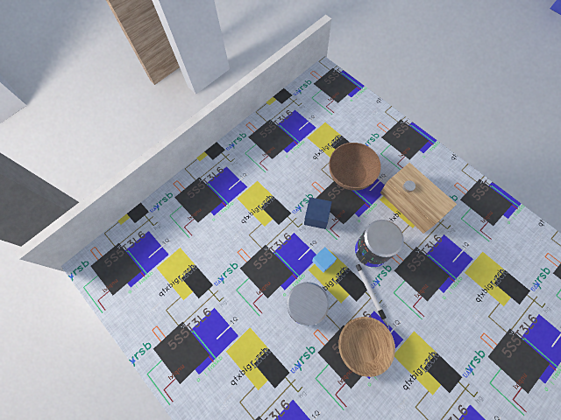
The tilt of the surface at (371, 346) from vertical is 90 deg.
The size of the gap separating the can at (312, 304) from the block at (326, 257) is 3 centimeters.
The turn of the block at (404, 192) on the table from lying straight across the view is 50 deg.
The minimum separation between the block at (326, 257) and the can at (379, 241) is 5 centimeters.
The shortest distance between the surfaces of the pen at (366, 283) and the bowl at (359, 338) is 2 centimeters.
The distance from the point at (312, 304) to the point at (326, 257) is 10 centimeters.
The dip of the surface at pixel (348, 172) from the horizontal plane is 0 deg.
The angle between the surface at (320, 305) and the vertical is 90 deg.
